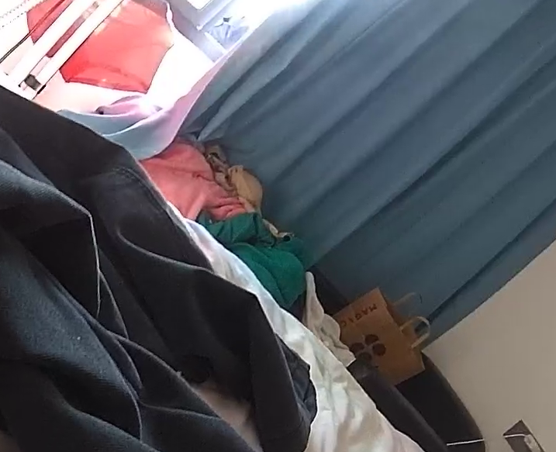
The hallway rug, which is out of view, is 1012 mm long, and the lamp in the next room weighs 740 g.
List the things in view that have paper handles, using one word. Bag
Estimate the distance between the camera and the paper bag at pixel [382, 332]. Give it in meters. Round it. The z-distance from the camera to the paper bag at pixel [382, 332] is 2.0 metres.
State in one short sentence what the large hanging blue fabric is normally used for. It is normally used to cover a window and block light.
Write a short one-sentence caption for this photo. Clothes and fabrics lie in a pile in a room with a blue curtain.
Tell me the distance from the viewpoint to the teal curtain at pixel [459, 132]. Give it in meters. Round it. The distance between the lens and the teal curtain at pixel [459, 132] is 2.0 metres.
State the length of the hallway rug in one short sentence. The hallway rug is 1012 mm long.
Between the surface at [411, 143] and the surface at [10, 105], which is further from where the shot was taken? For the surface at [10, 105] versus the surface at [411, 143], the deeper object is the surface at [411, 143].
